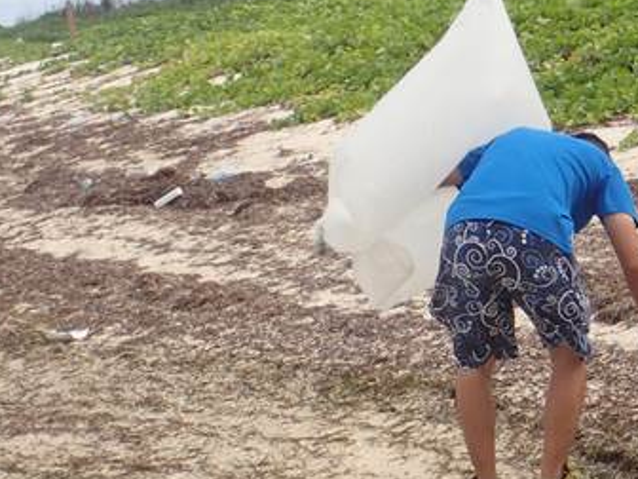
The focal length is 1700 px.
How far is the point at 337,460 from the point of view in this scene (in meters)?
6.82

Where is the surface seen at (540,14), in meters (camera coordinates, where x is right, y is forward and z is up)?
(2.28, 17.47, 2.32)

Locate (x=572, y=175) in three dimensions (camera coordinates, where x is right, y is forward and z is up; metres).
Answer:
(0.78, 5.20, 0.20)

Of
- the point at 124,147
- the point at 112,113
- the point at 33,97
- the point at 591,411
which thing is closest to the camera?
the point at 591,411

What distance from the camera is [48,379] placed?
917 centimetres

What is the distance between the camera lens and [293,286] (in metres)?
10.0

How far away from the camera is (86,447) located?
25.1ft

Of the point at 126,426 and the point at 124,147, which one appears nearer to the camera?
the point at 126,426

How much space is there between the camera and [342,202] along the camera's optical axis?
5.46 m

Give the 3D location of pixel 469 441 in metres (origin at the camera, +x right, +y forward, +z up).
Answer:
(0.50, 5.58, -0.67)

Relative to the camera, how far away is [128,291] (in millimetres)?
10800

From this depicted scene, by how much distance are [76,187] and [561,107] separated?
15.1 feet

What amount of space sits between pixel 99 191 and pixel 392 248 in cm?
954

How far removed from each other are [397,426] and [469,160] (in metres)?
2.03

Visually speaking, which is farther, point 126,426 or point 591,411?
point 126,426

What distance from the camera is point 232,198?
13052mm

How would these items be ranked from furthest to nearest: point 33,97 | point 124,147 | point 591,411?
point 33,97 → point 124,147 → point 591,411

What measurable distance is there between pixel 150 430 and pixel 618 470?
2567mm

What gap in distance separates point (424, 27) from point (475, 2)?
569 inches

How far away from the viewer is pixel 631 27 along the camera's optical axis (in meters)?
15.0

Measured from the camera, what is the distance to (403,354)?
320 inches

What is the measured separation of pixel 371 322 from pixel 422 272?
3.25 m

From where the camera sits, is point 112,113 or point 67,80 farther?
point 67,80
